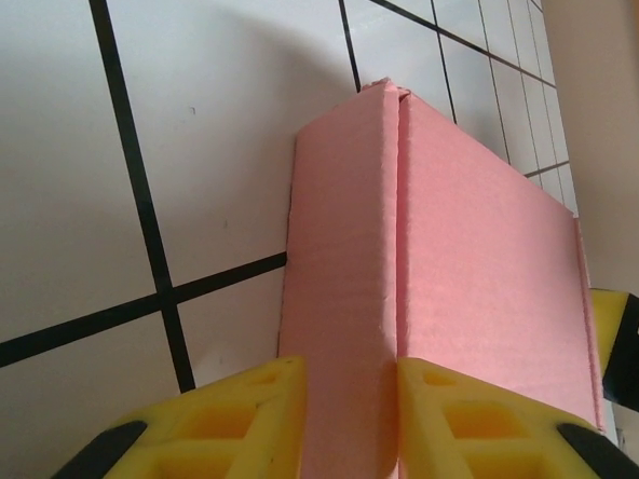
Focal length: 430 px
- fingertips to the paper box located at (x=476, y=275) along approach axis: 0.039 meters
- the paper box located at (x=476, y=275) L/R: Right
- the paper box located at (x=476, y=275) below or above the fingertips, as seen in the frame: Above
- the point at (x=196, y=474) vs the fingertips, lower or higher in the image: Lower
